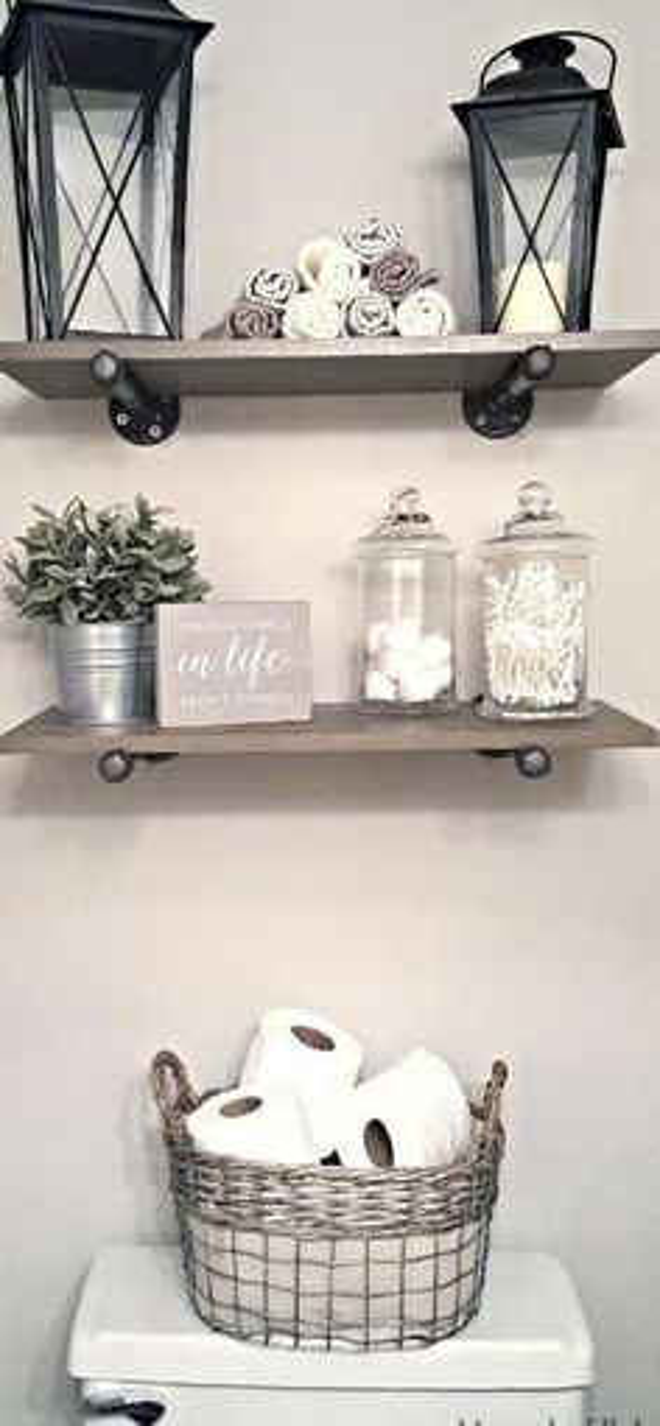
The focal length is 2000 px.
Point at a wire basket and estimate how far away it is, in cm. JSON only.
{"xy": [331, 1237], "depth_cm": 176.2}
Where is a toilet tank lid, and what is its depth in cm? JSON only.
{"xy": [205, 1357], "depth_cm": 180.4}
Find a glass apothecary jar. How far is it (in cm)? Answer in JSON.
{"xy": [535, 613], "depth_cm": 178.6}
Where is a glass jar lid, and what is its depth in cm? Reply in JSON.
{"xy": [538, 527], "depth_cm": 180.0}
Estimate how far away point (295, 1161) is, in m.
1.79
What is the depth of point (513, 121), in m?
1.75
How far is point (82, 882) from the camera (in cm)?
197.7
